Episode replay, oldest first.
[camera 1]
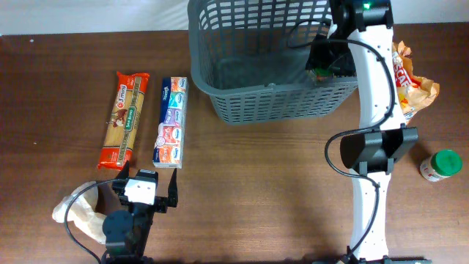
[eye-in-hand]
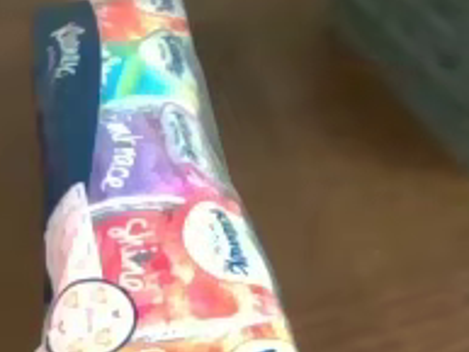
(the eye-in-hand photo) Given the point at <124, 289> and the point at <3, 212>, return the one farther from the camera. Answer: the point at <3, 212>
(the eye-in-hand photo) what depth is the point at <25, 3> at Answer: 0.49 m
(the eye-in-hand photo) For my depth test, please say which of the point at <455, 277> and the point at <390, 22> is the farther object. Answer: the point at <390, 22>
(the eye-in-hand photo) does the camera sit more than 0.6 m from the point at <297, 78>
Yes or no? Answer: no
